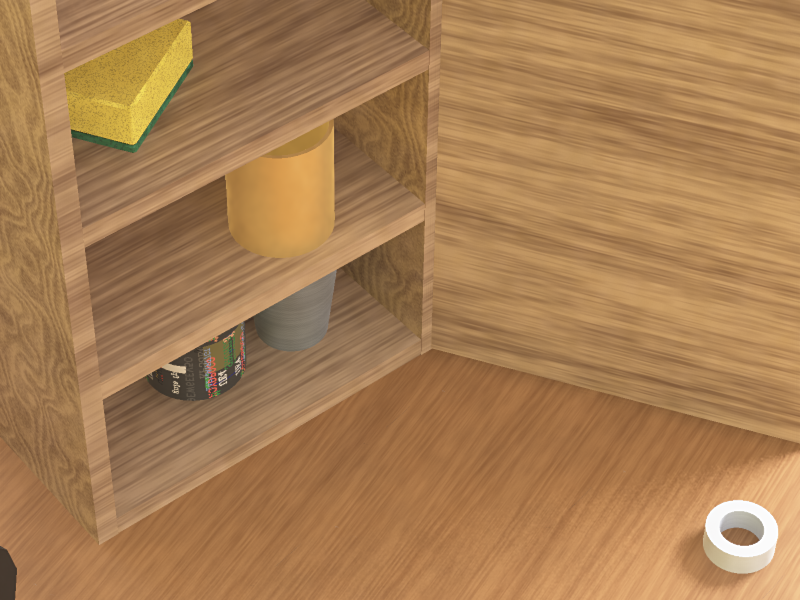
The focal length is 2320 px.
(1) Guess how far the point at <181, 193> is from the lens. Measure in metres.
Solution: 1.48
(2) Guess how far the sponge seen at <129, 87> is from the lens. Measure in metres.
Solution: 1.47
(3) Guess how far the point at <495, 282> is from the lens. Measure in metres.
Solution: 1.70
(4) Guess how far the point at <639, 24> is from the lens. Measure in metres.
Solution: 1.49
(5) Guess how far the point at <585, 230> is from the lens. Measure in metres.
Solution: 1.64
